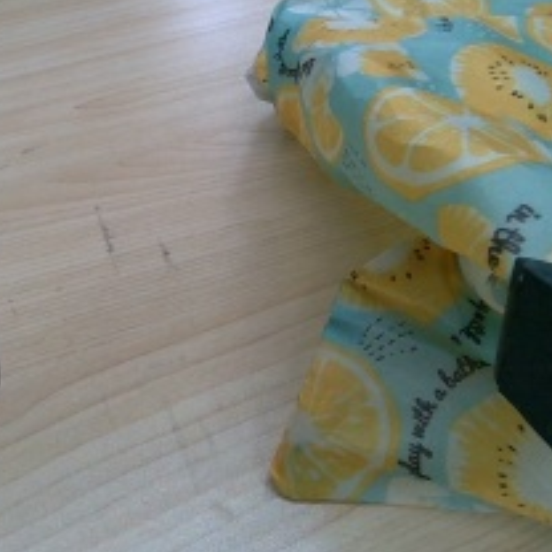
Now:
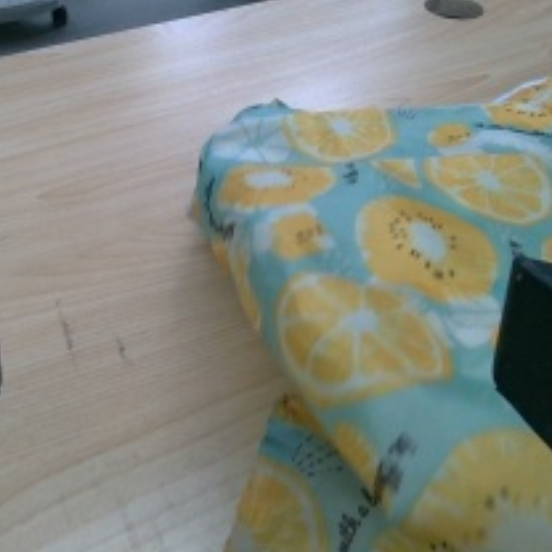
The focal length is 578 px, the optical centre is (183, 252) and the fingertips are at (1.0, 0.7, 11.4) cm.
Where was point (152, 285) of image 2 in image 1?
[198, 192]
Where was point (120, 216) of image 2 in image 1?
[164, 125]
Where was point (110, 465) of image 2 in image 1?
[154, 367]
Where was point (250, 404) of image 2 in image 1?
[314, 307]
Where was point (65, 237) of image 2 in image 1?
[104, 145]
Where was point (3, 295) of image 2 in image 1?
[41, 200]
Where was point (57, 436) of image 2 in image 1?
[98, 338]
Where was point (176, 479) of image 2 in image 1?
[227, 381]
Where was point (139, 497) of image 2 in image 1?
[186, 398]
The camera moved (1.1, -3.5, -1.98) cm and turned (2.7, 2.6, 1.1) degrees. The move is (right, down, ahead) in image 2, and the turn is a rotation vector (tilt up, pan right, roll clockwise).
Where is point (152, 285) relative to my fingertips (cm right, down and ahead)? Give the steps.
Match in image 1: (198, 192)
Lens distortion: small
Corrected for the turn = (198, 192) rotated by (-2.7, -2.6, -1.1) degrees = (171, 219)
Parallax in y = 219 - 285 = -66 px
Pixels from centre = 219 - 252 = -33 px
Depth = (focal length * move down - pixels from centre * move ahead) / parallax = (578 * (-3.5) - (-33) * (-1.98)) / (-66) = (-2023 - 65.34) / (-66) = -2088.34 / (-66) = 31.6 cm
Right of the camera = (x - centre x) * depth / focal length = (152 - 183) * 31.6 / 578 = -1.7 cm
Down from the camera = (y - centre y) * depth / focal length = (285 - 252) * 31.6 / 578 = 1.8 cm
Offset = (right, down, depth) - fingertips = (-1.7, 1.8, 31.6) - (1.0, 0.7, 11.4) = (-2.7, 1.1, 20.2) cm
Would closing now pinch that exact spot? no
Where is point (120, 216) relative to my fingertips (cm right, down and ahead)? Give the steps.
Match in image 1: (164, 125)
Lens distortion: small
Corrected for the turn = (164, 125) rotated by (-2.7, -2.6, -1.1) degrees = (136, 154)
Parallax in y = 154 - 216 = -62 px
Pixels from centre = 154 - 252 = -98 px
Depth = (focal length * move down - pixels from centre * move ahead) / parallax = (578 * (-3.5) - (-98) * (-1.98)) / (-62) = (-2023 - 194.04) / (-62) = -2217.04 / (-62) = 35.8 cm
Right of the camera = (x - centre x) * depth / focal length = (120 - 183) * 35.8 / 578 = -3.9 cm
Down from the camera = (y - centre y) * depth / focal length = (216 - 252) * 35.8 / 578 = -2.2 cm
Offset = (right, down, depth) - fingertips = (-3.9, -2.2, 35.8) - (1.0, 0.7, 11.4) = (-4.9, -2.9, 24.4) cm
Would closing now pinch that exact spot? no
